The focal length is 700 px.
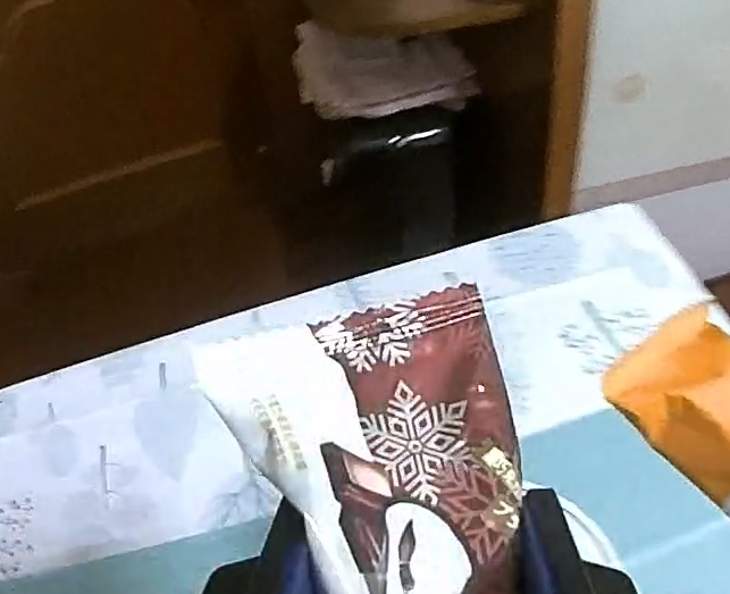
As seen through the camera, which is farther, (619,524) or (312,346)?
(619,524)

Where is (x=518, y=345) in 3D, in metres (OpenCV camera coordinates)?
(0.126, 0.040, 0.564)

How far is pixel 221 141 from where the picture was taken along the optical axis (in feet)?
5.34

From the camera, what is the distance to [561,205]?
1.11m

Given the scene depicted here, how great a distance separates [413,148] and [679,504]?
91.7 centimetres

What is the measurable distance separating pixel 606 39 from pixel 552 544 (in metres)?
0.97

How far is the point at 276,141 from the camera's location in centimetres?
161.6

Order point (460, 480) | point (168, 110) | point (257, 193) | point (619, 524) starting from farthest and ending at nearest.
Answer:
point (257, 193) → point (168, 110) → point (619, 524) → point (460, 480)

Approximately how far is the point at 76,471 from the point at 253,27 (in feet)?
3.74

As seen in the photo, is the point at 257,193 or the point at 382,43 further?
the point at 257,193

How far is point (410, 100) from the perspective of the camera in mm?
1189

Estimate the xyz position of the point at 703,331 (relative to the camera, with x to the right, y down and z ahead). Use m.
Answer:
(0.088, 0.008, 0.168)

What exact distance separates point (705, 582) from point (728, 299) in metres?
1.16

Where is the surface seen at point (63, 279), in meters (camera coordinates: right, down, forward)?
(-0.757, -0.049, 1.639)

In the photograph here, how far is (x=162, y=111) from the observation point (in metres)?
1.52

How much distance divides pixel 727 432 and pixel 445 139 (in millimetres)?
1154

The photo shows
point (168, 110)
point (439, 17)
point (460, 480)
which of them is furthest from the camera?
point (168, 110)

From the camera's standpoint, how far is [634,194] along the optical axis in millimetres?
1173

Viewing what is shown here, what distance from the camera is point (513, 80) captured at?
3.467 feet

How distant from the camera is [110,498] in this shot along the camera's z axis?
510 mm

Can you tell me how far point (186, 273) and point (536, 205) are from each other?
33.70 inches

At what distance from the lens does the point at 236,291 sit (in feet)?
5.11

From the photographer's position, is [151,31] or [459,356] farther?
[151,31]
